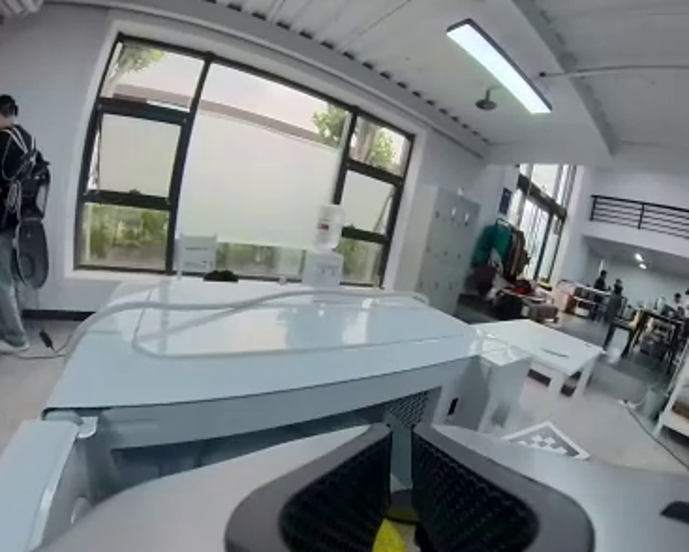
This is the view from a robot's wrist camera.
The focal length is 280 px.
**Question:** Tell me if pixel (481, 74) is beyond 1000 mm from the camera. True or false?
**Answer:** true

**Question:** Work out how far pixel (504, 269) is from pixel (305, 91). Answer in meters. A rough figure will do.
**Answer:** 3.89 m

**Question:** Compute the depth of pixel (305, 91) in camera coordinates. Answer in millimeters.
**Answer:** 2906 mm

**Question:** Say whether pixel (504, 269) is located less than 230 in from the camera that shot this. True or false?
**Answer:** true

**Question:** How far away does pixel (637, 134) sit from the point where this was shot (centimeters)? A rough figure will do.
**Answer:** 187 cm

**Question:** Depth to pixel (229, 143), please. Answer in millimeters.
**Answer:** 2766 mm

